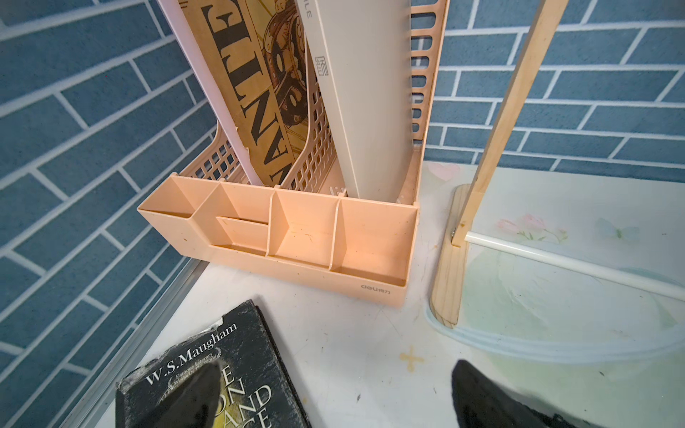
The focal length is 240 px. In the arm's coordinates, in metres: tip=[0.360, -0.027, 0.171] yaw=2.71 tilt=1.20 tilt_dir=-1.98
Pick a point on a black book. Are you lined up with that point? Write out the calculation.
Black book: pixel (227, 360)
Spot straight below the gripper: (347, 419)
Gap right in the picture: about -0.124 m
Gap up in the picture: about 0.047 m
Picture right, in the arm's axes = (cos(yaw), sin(yaw)) = (cos(2.71), sin(2.71)) = (-0.908, 0.418)
Picture up, in the arm's axes = (-sin(yaw), cos(yaw)) = (-0.418, -0.908)
Move = gap right * picture right + gap up * picture up = -0.124 * (-0.908, 0.418) + 0.047 * (-0.418, -0.908) = (0.093, -0.095) m
New position = tip + move = (0.360, -0.027) + (0.093, -0.095) = (0.453, -0.122) m
Length of the move = sqrt(0.093^2 + (-0.095)^2) = 0.133 m
Lined up (within 0.02 m)? 0.133 >= 0.02, so no
